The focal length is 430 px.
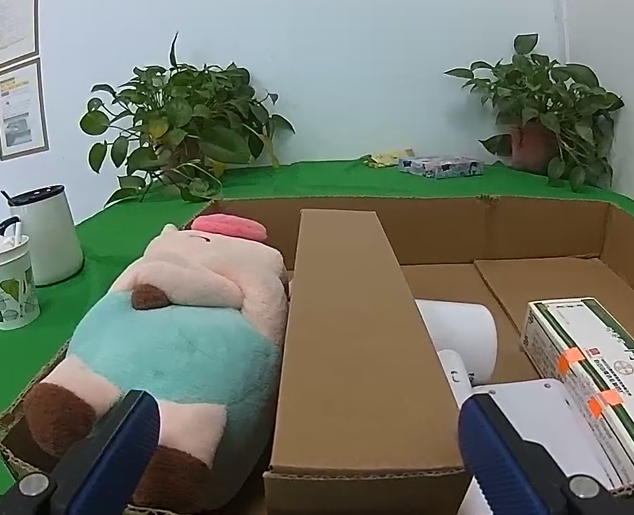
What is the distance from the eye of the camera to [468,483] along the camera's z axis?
0.11 m

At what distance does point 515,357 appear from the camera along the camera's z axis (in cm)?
28.7

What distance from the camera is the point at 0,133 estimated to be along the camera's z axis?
3.933 ft

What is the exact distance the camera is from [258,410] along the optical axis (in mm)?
160

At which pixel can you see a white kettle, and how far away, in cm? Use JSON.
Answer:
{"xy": [47, 233], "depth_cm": 44.4}

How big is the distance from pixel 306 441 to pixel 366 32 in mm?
1209

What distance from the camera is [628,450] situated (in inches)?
5.87

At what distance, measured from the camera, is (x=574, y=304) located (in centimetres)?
27.5

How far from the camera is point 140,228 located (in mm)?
668

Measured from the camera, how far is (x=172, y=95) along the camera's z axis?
0.95 metres

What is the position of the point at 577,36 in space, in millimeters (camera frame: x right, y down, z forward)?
(771, -663, 975)

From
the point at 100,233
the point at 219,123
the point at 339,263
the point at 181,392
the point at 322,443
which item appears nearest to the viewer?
the point at 322,443

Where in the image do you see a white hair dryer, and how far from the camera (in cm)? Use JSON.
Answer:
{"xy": [465, 335], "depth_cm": 23.1}

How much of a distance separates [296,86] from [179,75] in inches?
13.26

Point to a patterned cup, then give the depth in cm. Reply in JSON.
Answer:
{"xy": [5, 286], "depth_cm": 34.1}

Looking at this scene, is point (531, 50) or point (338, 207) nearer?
point (338, 207)

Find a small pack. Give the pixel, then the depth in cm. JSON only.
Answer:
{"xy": [440, 166], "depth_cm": 95.5}

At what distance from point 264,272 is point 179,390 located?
0.08 meters

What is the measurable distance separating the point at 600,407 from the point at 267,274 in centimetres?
19.1

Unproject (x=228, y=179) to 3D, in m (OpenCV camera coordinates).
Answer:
(-0.220, -0.195, 1.039)

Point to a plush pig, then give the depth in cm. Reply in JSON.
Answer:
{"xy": [171, 345], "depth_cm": 15.5}

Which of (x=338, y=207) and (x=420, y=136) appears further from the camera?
(x=420, y=136)

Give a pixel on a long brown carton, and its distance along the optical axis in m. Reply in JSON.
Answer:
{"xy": [353, 352], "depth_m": 0.159}
